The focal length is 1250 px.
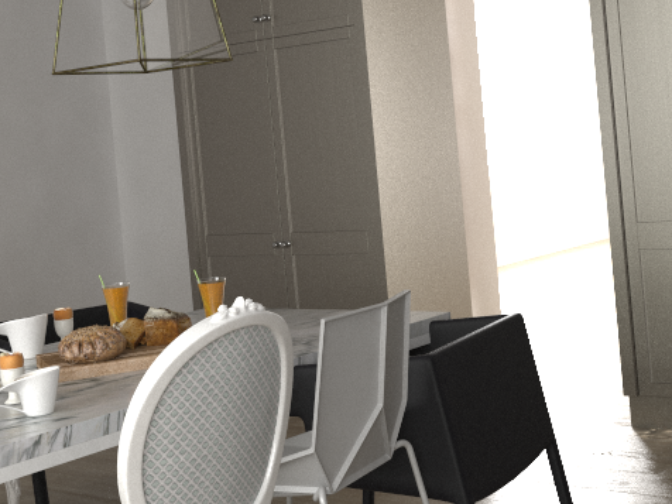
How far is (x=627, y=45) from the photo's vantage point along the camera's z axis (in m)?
4.10

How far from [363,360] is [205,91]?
3138mm

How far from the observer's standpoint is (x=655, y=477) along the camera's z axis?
3677 mm

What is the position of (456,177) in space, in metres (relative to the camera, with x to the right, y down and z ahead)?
(0.50, -0.31, 5.19)

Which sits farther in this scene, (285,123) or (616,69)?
(285,123)

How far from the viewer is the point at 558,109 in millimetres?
10186

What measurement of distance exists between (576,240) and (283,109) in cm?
578

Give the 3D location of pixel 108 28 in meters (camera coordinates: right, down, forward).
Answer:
(-1.17, -1.15, 6.37)

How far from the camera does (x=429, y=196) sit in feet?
16.5

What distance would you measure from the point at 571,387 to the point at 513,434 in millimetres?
2164

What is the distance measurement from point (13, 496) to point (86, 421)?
96 centimetres

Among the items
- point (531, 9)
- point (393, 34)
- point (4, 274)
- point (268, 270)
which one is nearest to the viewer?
point (393, 34)

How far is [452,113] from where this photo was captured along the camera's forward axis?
5.18 m

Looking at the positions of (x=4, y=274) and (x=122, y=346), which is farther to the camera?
(x=4, y=274)

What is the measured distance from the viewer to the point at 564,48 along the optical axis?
10.3 m

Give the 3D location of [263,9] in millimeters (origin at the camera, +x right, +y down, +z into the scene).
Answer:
(-297, -989, 5040)

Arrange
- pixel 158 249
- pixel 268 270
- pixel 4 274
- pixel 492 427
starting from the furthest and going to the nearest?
pixel 158 249, pixel 4 274, pixel 268 270, pixel 492 427

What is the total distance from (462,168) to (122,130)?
1970 mm

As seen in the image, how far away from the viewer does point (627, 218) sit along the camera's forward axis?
13.7 ft

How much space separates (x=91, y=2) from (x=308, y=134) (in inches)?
76.3

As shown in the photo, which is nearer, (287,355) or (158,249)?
(287,355)

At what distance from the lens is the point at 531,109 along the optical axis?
10.2 meters

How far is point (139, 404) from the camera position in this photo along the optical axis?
1.80m
